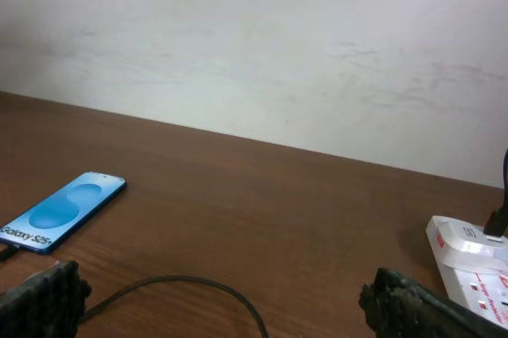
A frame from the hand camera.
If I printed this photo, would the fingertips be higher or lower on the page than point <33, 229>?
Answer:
Lower.
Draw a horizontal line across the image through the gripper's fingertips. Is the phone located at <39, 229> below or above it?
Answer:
Above.
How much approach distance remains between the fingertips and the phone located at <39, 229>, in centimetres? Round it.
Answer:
21cm.
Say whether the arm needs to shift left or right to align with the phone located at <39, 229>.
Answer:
Left.
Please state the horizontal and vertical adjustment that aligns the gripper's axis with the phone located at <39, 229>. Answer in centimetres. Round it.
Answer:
Left: 22cm, down: 14cm.
